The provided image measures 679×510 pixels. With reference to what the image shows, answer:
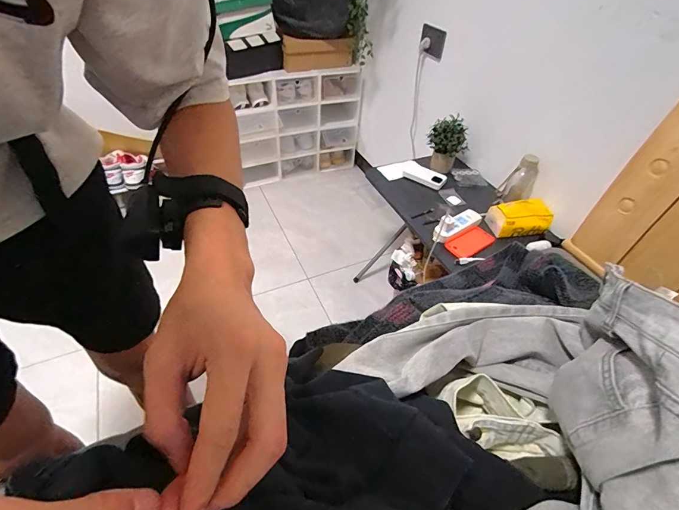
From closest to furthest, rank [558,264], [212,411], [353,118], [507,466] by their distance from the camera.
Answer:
[212,411] → [507,466] → [558,264] → [353,118]

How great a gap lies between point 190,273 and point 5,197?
295 mm

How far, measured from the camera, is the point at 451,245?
1007 millimetres

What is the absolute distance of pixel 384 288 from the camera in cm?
155.9

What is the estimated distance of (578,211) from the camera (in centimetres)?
106.3

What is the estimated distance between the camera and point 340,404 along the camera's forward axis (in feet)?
1.114

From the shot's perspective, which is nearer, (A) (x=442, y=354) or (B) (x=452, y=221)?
(A) (x=442, y=354)

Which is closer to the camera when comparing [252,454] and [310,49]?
[252,454]

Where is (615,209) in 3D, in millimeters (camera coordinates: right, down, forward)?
(638, -105, 810)

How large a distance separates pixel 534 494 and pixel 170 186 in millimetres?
455

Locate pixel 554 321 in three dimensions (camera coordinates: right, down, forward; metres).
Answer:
(0.287, 0.089, 0.467)

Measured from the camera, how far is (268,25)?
1.665 meters

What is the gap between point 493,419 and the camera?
39.8cm

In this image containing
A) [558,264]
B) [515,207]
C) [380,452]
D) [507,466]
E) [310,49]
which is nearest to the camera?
[380,452]

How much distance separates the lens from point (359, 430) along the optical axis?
0.330m

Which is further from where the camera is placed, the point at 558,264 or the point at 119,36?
the point at 558,264

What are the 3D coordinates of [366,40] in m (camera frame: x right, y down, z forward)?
(0.121, -0.944, 1.569)

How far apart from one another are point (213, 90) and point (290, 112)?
1.632 metres

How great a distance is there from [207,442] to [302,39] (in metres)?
1.866

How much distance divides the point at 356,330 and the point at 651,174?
70.8cm

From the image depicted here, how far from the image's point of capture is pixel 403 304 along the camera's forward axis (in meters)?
0.659

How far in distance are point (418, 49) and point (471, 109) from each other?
15.20 inches

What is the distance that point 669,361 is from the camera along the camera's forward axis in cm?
28.2
